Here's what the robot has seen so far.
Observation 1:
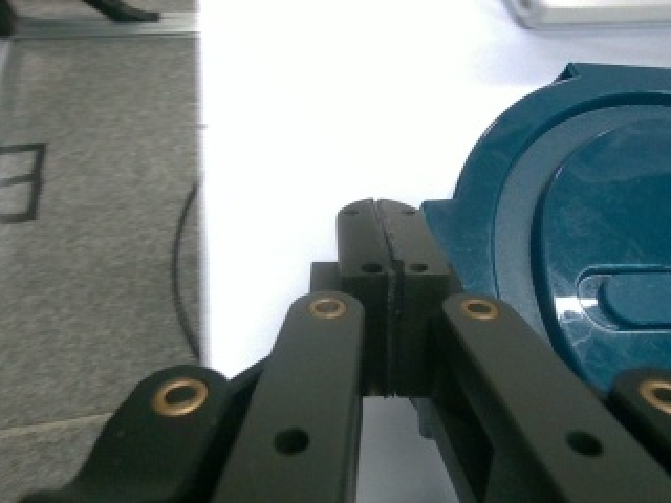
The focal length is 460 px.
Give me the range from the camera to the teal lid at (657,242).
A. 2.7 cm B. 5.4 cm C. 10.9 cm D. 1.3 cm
C.
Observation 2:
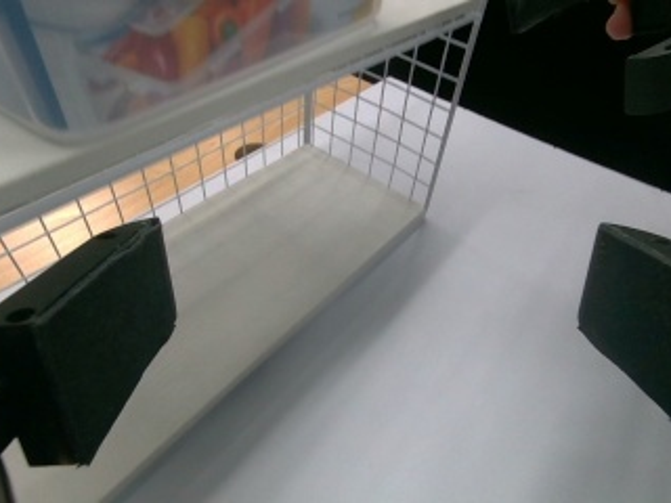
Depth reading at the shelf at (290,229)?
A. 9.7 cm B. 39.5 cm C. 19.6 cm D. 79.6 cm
B.
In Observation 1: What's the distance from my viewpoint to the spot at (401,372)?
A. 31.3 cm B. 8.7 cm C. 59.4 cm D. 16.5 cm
B.
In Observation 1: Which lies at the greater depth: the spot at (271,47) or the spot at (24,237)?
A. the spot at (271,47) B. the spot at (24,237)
B.
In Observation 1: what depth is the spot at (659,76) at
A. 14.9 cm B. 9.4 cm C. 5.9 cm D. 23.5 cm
A.
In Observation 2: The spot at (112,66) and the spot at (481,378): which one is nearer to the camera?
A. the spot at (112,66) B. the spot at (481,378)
A.
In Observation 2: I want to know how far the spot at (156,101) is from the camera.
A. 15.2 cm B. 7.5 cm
A.
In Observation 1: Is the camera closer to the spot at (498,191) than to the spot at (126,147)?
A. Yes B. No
A.
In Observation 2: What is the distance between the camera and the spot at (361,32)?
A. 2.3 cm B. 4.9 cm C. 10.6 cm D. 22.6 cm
D.
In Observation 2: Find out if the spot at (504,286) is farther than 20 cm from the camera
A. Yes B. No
A.
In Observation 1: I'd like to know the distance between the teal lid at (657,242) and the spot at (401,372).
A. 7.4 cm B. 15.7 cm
A.
